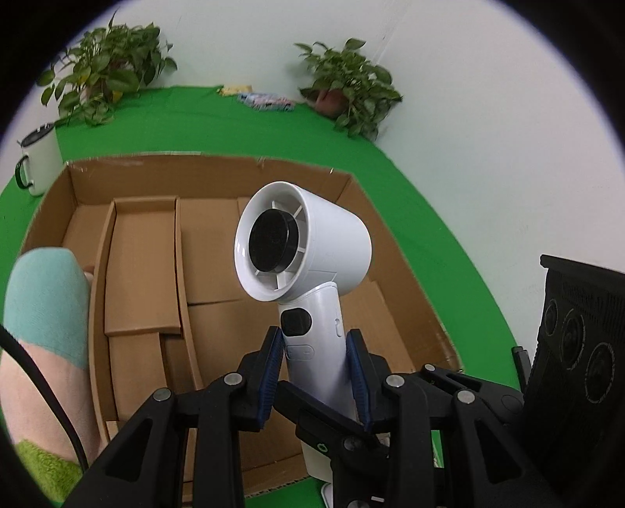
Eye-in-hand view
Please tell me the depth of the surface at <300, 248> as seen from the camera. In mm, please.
Roughly 101 millimeters from the viewpoint.
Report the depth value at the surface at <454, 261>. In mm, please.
541 millimeters.
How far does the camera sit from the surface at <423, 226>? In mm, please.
That's 581 millimeters.
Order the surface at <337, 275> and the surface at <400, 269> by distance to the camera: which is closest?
The nearer one is the surface at <337, 275>.
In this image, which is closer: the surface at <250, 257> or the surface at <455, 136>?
The surface at <250, 257> is the nearer one.
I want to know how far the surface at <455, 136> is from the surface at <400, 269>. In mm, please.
About 624 millimeters, straight-line.
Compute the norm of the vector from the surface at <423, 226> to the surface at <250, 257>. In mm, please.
573 millimeters
